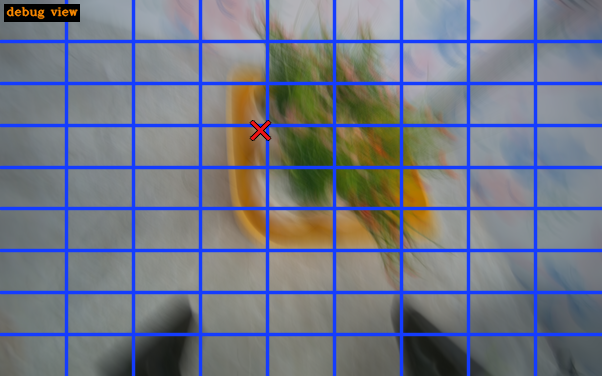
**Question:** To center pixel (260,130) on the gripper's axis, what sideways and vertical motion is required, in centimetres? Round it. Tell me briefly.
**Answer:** Centering the claw on pixel (260,130) means moving it 5 centimetres left and 3 centimetres up.

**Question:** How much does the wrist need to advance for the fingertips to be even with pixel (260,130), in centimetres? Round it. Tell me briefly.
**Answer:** The gripper's remaining advance to be level with pixel (260,130) is 23 centimetres.

